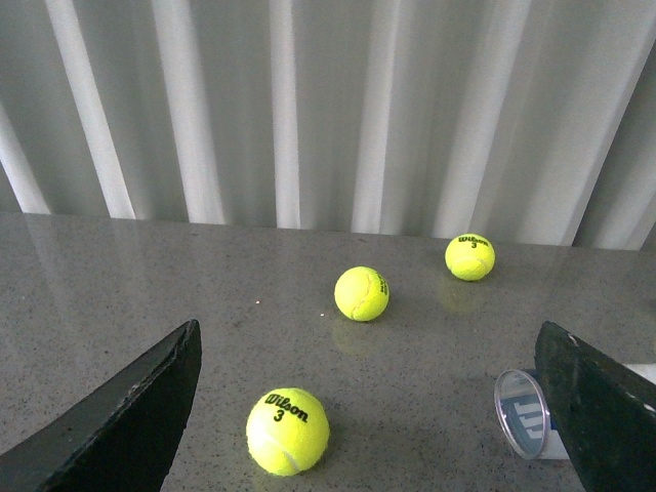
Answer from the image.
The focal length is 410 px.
Input: Are the gripper fingertips closer than 20 centimetres to the ball at (288, 429)? Write 1 for yes and 0 for no.
Output: 0
